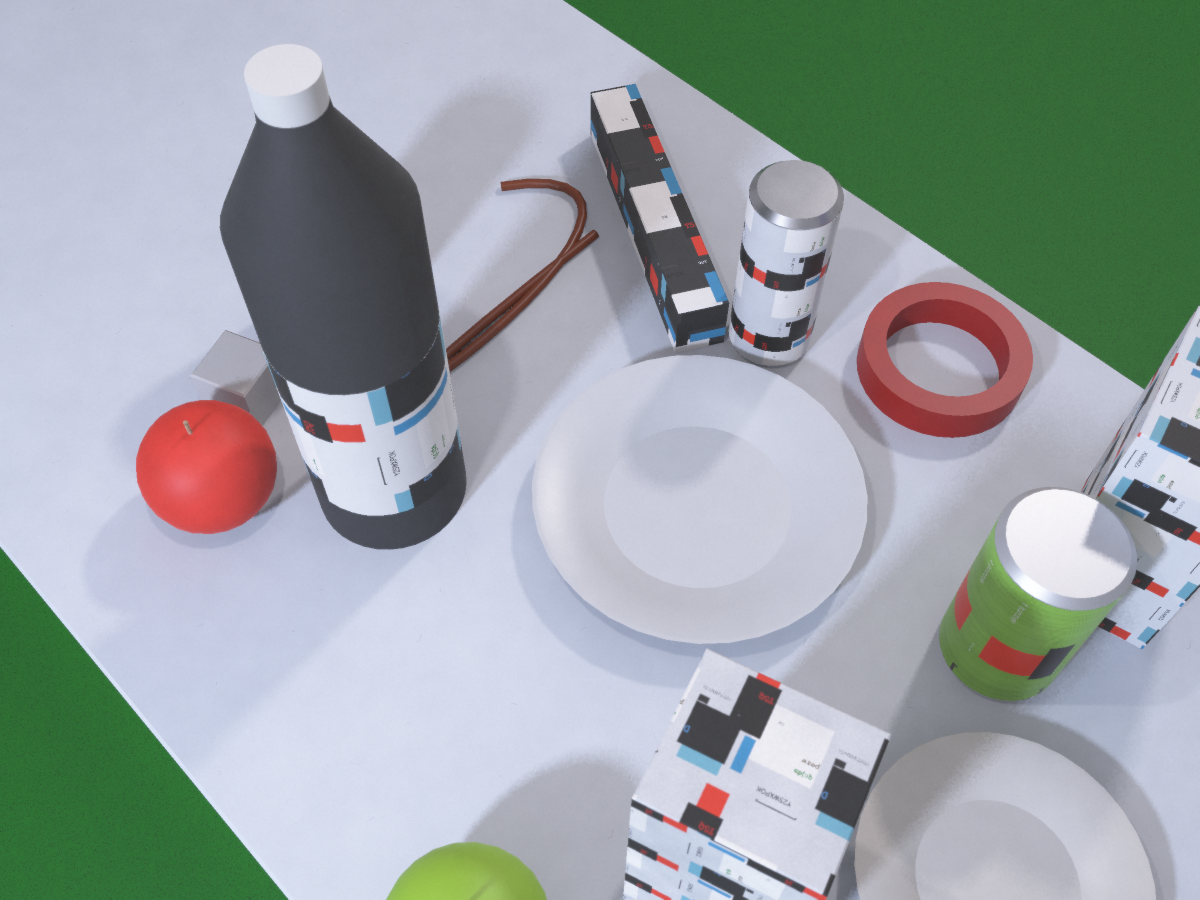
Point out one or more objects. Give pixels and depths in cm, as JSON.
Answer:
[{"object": "can", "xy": [1036, 592], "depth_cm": 57.1}]

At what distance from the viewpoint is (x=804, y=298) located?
731 millimetres

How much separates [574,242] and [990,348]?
28.2 cm

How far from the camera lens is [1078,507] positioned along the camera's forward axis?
59.3cm

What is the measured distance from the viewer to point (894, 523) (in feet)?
2.386

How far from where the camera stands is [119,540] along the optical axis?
0.719 m

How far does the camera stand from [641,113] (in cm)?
85.4

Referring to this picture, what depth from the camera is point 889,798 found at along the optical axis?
2.052 ft

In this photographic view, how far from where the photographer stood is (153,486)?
0.674m

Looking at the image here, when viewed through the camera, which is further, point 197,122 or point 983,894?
point 197,122

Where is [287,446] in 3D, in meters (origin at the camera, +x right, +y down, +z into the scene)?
(-0.191, -0.002, 0.755)

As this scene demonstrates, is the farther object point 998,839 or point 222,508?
point 222,508

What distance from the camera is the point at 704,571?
2.314ft

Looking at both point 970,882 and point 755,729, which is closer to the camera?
point 755,729

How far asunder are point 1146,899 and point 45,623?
4.747 ft

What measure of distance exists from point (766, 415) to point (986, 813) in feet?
0.849

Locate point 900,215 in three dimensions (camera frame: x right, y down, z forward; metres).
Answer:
(0.497, -0.388, 2.046)

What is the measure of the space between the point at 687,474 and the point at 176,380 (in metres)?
0.328
